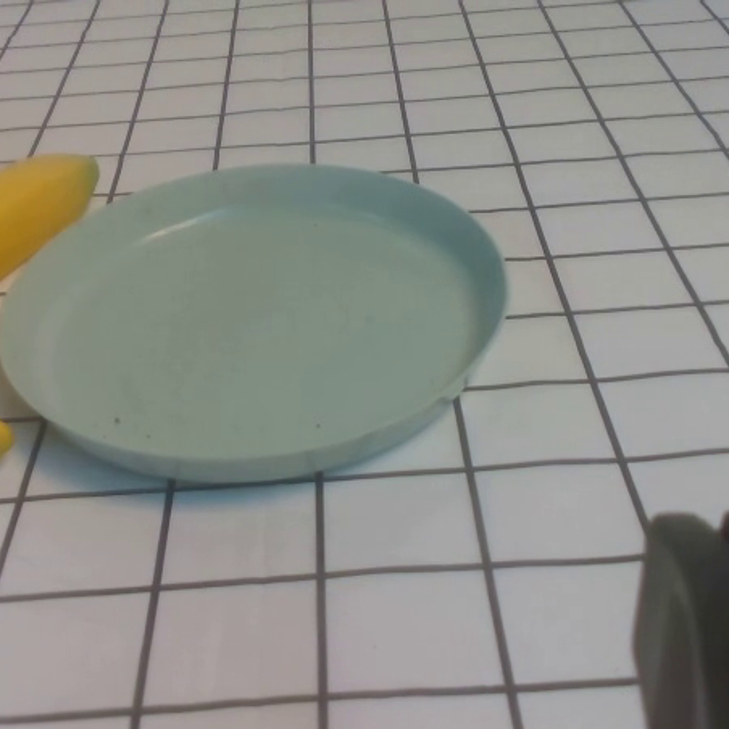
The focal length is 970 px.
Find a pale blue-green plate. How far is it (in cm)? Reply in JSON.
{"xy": [250, 323], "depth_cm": 37.1}
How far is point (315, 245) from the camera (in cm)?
40.9
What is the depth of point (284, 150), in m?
0.480
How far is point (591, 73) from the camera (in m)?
0.540
